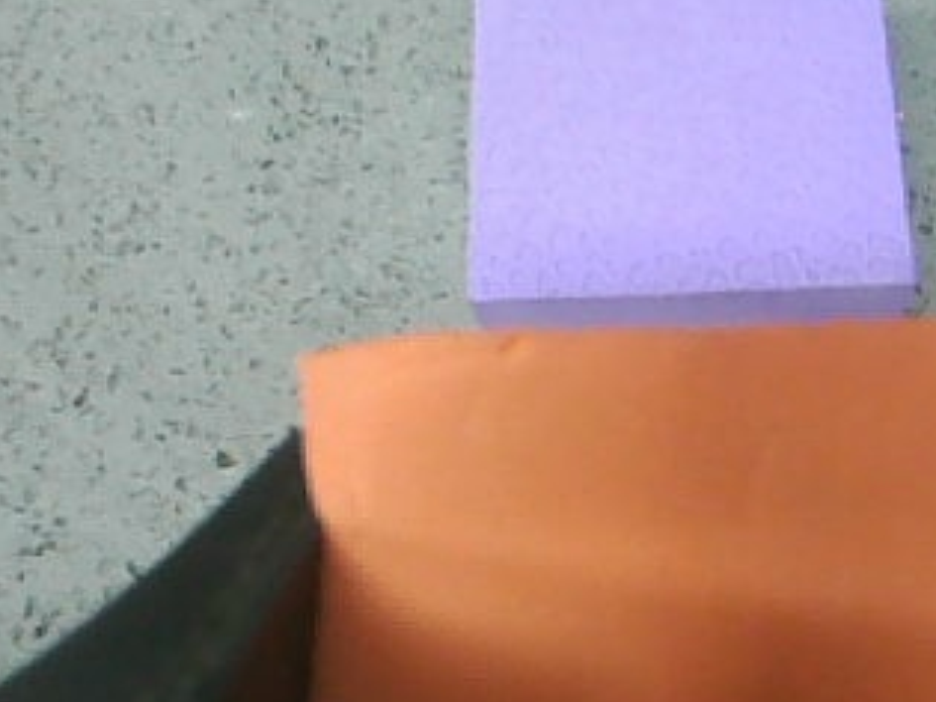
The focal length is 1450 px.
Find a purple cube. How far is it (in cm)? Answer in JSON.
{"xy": [687, 138], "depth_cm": 20.4}
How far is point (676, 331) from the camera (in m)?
0.103
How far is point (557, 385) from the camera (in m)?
0.102
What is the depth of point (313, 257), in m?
0.262
